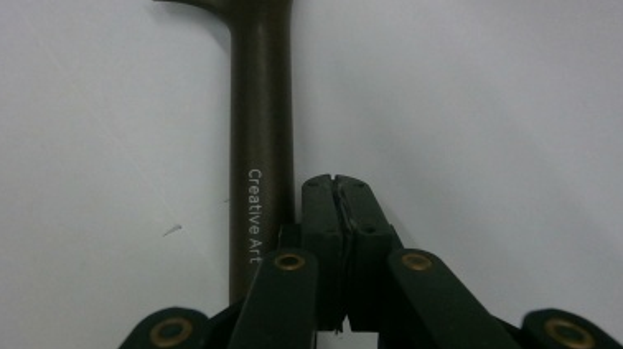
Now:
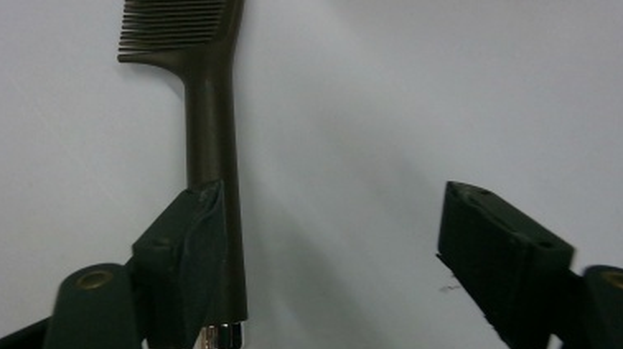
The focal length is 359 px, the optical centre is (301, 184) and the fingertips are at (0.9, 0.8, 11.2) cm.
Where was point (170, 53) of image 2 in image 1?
out of view
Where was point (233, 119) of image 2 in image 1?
[289, 76]
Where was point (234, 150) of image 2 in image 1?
[290, 116]
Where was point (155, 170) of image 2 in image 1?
[191, 136]
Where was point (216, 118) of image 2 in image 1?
[269, 73]
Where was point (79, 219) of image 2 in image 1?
[99, 192]
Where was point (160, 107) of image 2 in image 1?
[199, 59]
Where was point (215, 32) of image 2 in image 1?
out of view
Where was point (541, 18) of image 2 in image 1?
out of view
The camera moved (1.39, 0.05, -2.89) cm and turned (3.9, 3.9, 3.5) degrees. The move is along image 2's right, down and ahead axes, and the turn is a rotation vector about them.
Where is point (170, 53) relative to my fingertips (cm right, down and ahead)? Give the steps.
Match in image 1: out of view, so can't triangulate
Depth ≈ 14.1 cm
Right of the camera = (x - centre x) * depth / focal length = (170 - 301) * 14.1 / 359 = -5.1 cm
Down from the camera = (y - centre y) * depth / focal length = (53 - 184) * 14.1 / 359 = -5.1 cm
From the fingertips = (right, down, depth) - fingertips = (-5.1, -5.1, 14.1) - (0.9, 0.8, 11.2) = (-6.0, -5.9, 2.9) cm
Would closing now pinch that exact spot? no
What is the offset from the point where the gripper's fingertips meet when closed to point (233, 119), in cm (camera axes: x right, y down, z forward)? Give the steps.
Match in image 1: (289, 76)
Lens distortion: small
With the camera's turn undone = (289, 76) rotated by (-3.9, -3.9, -3.5) degrees = (259, 103)
Shift in x = 259 - 233 = 26 px
Pixels from centre = 259 - 301 = -42 px
Depth = (focal length * move right - pixels from centre * move ahead) / shift = (359 * 1.39 - (-42) * (-2.89)) / 26 = (499.01 - 121.38) / 26 = 377.63 / 26 = 14.5 cm
Right of the camera = (x - centre x) * depth / focal length = (233 - 301) * 14.5 / 359 = -2.7 cm
Down from the camera = (y - centre y) * depth / focal length = (119 - 184) * 14.5 / 359 = -2.6 cm
From the fingertips = (right, down, depth) - fingertips = (-2.7, -2.6, 14.5) - (0.9, 0.8, 11.2) = (-3.6, -3.4, 3.3) cm
Would closing now pinch that exact spot? no
